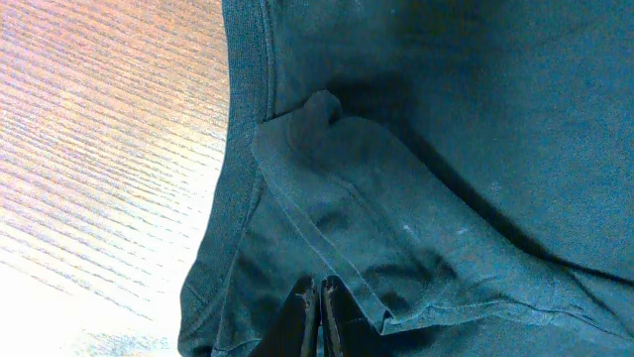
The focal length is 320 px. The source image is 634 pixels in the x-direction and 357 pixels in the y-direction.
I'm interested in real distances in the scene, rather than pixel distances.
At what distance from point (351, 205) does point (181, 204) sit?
84 mm

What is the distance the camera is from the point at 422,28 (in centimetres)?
14.3

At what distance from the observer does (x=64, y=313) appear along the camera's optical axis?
0.560ft

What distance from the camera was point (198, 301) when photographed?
0.15 meters

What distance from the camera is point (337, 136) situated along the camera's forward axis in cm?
13.9

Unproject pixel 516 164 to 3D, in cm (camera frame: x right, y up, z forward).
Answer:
(9.4, 0.7, 15.2)

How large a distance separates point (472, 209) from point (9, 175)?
22.7 centimetres

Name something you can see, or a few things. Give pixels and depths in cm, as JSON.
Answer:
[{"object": "hem", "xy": [243, 148], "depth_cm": 15.1}]

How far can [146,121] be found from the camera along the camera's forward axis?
0.506 feet

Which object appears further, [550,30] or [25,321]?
[25,321]

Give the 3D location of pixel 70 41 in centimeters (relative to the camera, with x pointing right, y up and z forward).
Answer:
(-11.7, 6.5, 14.9)

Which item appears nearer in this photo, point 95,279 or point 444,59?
point 444,59

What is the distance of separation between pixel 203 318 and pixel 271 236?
0.05 meters

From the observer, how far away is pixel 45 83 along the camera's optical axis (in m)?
0.15

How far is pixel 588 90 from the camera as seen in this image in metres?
0.15

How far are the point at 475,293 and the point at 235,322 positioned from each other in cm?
11.4

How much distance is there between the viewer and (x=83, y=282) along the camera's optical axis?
0.550ft
